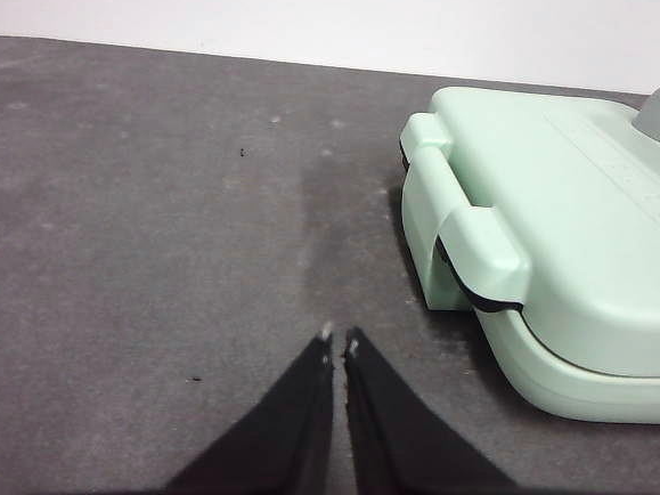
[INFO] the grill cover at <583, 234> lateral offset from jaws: 4.3 inches right
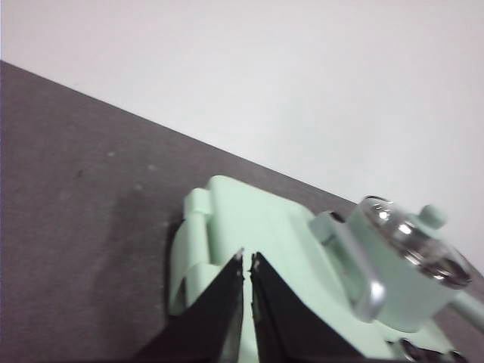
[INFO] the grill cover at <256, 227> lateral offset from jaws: 0.3 inches right
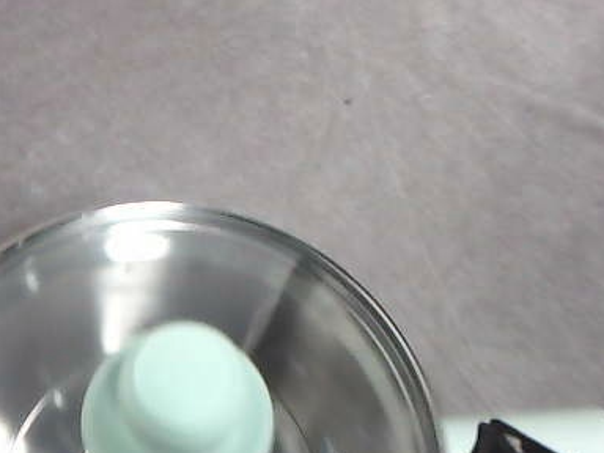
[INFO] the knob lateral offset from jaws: 0.5 inches left
